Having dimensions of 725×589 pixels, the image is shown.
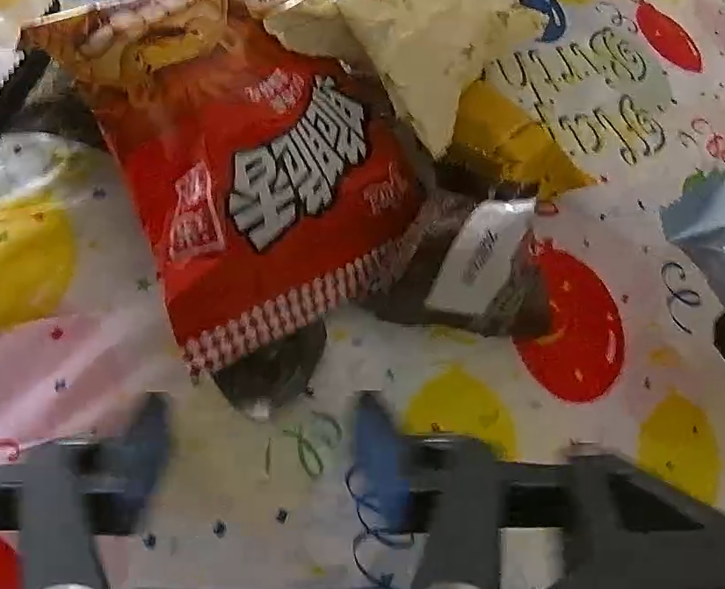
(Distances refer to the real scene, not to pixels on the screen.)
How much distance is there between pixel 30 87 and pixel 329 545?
0.155m

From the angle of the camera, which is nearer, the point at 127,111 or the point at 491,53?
the point at 127,111

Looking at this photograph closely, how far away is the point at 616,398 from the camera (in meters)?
0.206

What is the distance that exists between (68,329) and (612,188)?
0.657 feet

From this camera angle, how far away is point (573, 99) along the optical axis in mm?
259

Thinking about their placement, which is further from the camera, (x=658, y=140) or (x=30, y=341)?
(x=658, y=140)

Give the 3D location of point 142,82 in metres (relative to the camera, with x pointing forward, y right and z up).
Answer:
(0.152, -0.054, 0.053)

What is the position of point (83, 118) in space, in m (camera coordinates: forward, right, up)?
(0.178, -0.082, 0.052)

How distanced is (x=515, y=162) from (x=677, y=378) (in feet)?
0.318

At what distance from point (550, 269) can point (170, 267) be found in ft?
0.423

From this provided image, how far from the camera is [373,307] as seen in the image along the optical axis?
19.5cm

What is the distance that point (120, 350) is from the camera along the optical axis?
0.172m

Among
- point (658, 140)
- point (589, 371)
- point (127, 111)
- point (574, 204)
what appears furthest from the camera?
point (658, 140)

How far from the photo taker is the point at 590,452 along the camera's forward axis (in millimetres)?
196

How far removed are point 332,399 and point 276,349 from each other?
21mm

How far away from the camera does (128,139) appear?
158mm

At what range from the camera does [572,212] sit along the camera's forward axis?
232 millimetres

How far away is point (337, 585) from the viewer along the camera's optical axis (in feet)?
0.536

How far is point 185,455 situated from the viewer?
167 millimetres

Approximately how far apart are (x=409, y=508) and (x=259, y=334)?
8.2cm

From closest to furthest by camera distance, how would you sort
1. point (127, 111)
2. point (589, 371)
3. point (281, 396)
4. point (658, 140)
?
point (127, 111), point (281, 396), point (589, 371), point (658, 140)

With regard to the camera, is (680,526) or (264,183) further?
(264,183)

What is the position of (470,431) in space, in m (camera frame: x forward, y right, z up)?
(0.190, 0.032, -0.040)
